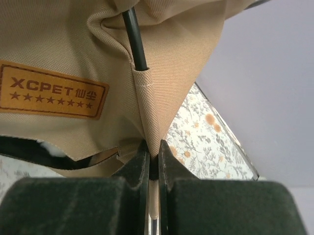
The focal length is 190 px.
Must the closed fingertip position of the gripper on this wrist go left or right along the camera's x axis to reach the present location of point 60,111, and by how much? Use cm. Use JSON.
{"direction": "left", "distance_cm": 6.2}

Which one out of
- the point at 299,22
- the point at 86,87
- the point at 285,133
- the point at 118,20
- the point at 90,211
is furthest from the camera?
the point at 285,133

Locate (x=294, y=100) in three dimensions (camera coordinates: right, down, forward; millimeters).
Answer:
(366, -51, 508)

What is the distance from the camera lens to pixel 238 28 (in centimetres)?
52.0

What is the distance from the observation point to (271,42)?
483 millimetres

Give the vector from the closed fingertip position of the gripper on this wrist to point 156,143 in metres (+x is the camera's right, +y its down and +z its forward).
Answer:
(0.001, -0.005, -0.037)

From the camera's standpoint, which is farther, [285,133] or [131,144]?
[285,133]

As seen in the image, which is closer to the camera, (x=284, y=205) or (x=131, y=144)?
(x=284, y=205)

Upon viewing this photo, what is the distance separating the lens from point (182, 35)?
0.123 meters

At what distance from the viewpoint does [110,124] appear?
0.135m

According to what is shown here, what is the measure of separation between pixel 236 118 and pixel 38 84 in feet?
2.141

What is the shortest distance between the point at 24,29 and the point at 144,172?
0.101 meters

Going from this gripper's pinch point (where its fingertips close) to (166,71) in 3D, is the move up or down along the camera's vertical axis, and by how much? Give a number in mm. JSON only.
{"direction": "up", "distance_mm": 48}

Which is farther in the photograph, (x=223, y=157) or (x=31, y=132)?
(x=223, y=157)

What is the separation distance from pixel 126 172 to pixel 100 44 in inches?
2.95

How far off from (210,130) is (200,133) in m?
0.046

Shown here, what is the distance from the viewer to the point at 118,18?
10.1cm

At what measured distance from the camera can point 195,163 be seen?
582 millimetres

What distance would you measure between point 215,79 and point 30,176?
1.910ft

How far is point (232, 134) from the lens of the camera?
690 millimetres

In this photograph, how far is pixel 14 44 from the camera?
0.103 meters

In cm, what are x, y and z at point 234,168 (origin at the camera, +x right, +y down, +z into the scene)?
(26.1, 16.5, 64.6)

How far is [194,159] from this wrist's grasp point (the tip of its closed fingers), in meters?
0.460

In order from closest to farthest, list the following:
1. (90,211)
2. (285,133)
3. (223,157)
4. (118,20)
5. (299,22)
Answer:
(90,211), (118,20), (299,22), (285,133), (223,157)

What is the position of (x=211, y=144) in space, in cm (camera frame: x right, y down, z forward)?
(17.9, 8.1, 63.3)

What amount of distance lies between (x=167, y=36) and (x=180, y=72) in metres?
0.023

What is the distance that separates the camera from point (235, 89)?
0.614 m
